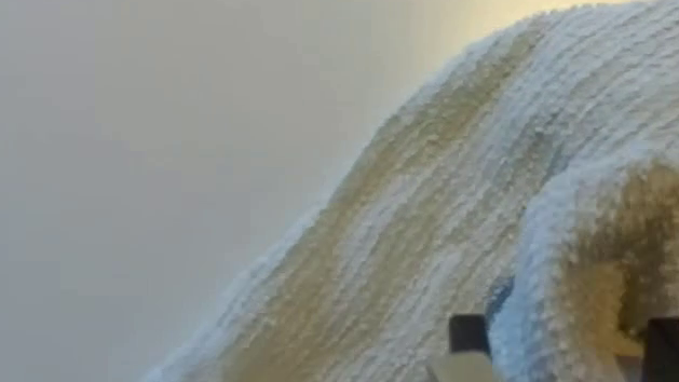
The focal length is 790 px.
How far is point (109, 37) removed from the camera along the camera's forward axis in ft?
0.898

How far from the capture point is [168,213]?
0.265m

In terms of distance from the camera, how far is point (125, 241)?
0.875 ft

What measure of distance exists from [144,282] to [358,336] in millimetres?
89

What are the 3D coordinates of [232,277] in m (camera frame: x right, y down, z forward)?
(-0.034, 0.028, 0.257)

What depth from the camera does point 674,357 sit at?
15.0cm

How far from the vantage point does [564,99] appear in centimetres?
19.1

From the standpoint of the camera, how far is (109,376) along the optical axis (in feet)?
0.866

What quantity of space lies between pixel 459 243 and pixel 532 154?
1.15 inches

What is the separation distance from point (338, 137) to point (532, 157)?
0.253 ft

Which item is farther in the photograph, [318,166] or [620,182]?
[318,166]

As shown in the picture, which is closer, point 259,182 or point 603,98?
point 603,98

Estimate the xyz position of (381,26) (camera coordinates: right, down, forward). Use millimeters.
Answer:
(14, -52, 256)

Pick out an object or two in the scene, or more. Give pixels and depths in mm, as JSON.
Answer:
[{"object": "towel", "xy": [651, 91], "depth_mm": 181}]

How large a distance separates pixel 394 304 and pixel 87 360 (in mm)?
117

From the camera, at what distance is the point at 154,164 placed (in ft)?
0.876

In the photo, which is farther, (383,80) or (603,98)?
(383,80)

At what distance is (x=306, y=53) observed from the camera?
0.854ft
